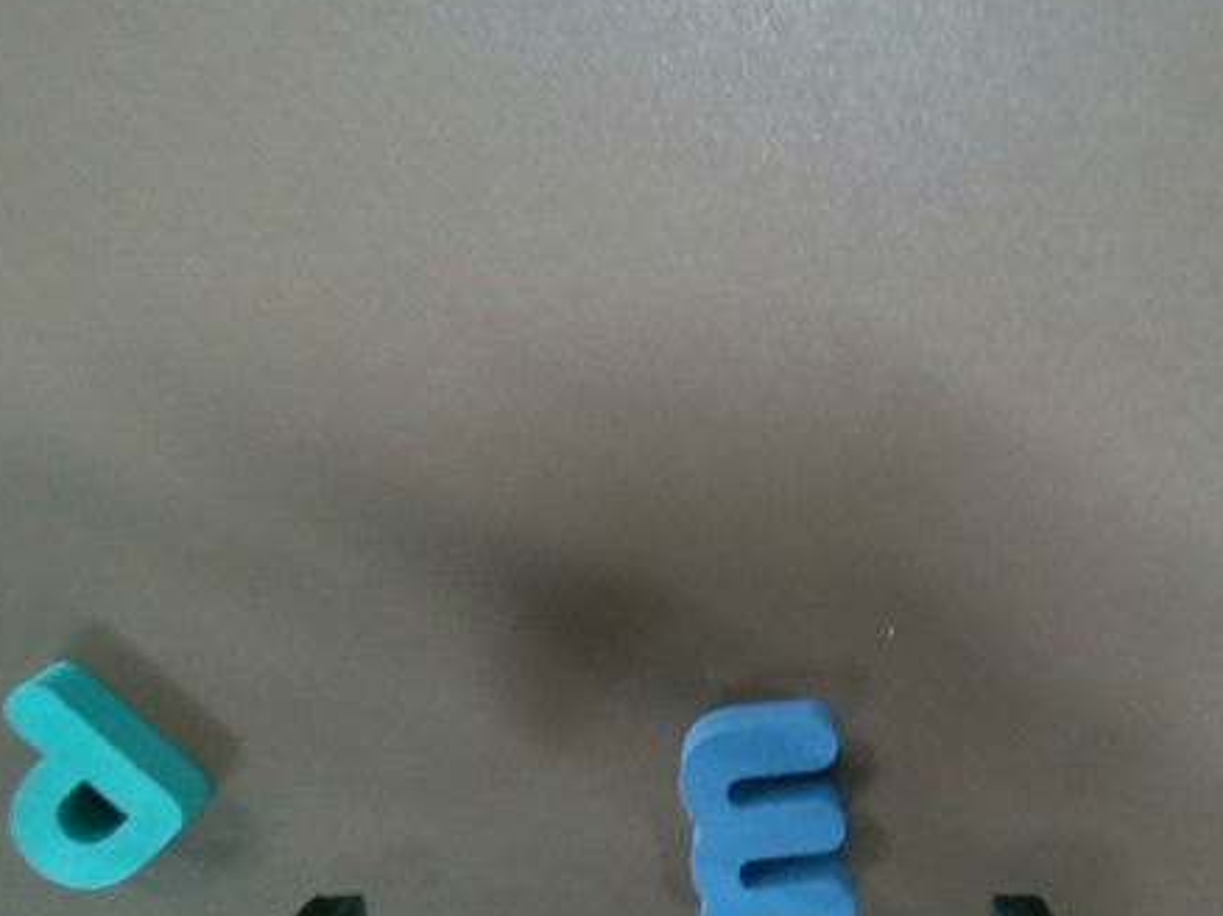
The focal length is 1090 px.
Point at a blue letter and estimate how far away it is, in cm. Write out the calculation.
Position in the image: (763, 819)
Edge pixels: (691, 830), (846, 815)
Size in the image = sqrt((846 - 691)^2 + (830 - 815)^2) = 156 px
Real size ≈ 2.4 cm
Depth = focal length * real size / size in the image = 1090 * 2.4 / 156 = 16.8 cm
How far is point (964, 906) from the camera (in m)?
0.175
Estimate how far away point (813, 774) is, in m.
0.170
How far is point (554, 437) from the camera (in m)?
0.156
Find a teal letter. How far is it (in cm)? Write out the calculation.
Position in the image: (96, 780)
Edge pixels: (4, 716), (158, 854)
Size in the image = sqrt((158 - 4)^2 + (854 - 716)^2) = 207 px
Real size ≈ 3.0 cm
Depth = focal length * real size / size in the image = 1090 * 3.0 / 207 = 15.8 cm
